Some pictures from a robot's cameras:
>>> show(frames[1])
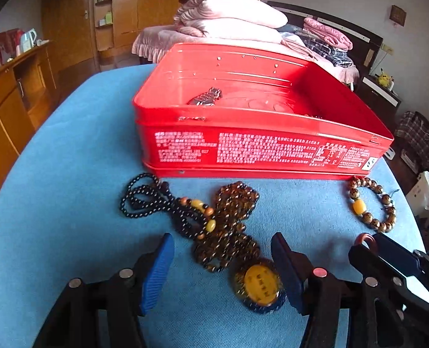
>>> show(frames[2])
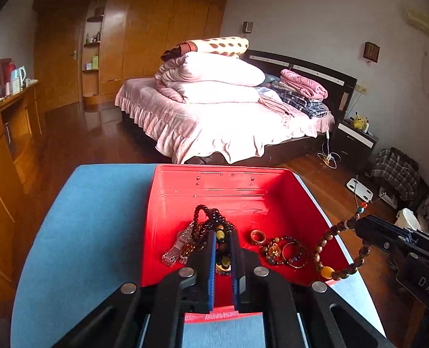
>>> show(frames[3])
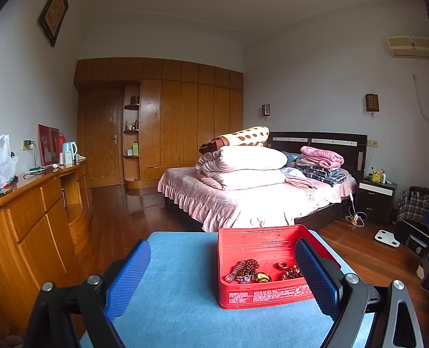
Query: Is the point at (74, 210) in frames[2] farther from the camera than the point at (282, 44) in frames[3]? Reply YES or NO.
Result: NO.
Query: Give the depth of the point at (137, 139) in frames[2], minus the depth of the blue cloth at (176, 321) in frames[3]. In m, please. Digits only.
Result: 1.477
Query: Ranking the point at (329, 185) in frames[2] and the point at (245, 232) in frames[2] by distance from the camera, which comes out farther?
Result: point at (329, 185) in frames[2]
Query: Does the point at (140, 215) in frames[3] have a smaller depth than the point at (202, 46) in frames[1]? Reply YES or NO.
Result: NO.
